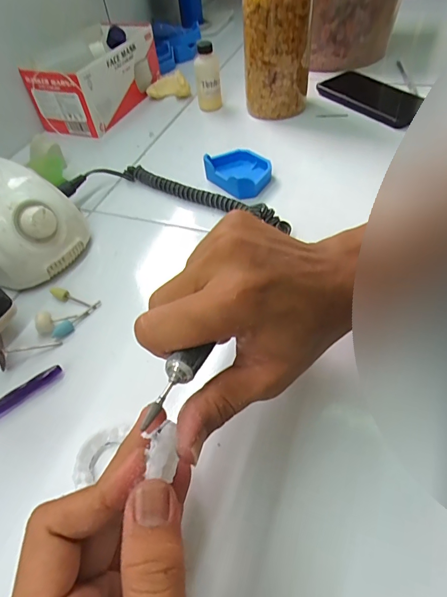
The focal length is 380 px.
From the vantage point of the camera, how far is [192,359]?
7.35 inches

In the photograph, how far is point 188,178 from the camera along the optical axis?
0.63 m

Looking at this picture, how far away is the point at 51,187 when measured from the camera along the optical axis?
0.37 metres

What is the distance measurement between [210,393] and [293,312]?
0.194 feet

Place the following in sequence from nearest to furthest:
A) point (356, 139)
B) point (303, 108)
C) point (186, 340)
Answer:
point (186, 340)
point (356, 139)
point (303, 108)

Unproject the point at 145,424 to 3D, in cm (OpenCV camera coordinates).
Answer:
(-3.4, 5.4, 16.2)

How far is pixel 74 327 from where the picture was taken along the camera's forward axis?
330mm

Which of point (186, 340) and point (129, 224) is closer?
point (186, 340)

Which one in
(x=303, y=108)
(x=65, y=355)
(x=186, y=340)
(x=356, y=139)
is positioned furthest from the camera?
(x=303, y=108)

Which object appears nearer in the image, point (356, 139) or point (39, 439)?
point (39, 439)

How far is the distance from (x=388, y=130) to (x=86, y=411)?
1.614 feet

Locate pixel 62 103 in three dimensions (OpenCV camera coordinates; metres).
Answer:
(-0.228, -0.274, 0.530)

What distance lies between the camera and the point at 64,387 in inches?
11.79

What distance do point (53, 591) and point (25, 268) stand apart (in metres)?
0.27

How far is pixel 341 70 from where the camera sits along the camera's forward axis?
0.64 metres

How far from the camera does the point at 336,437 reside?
251 millimetres

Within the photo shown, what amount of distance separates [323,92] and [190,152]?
0.730ft

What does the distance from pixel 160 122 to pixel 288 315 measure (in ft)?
1.76

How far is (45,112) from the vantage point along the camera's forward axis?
0.55 metres

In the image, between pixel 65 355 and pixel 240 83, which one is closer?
pixel 65 355

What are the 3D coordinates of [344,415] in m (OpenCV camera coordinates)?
(0.083, 0.079, 0.256)

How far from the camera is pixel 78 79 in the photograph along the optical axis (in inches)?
19.58

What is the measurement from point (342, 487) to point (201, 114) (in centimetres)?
54.8
